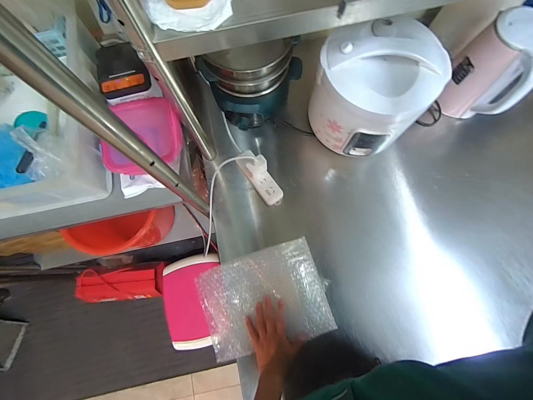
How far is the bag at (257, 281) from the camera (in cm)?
62.6
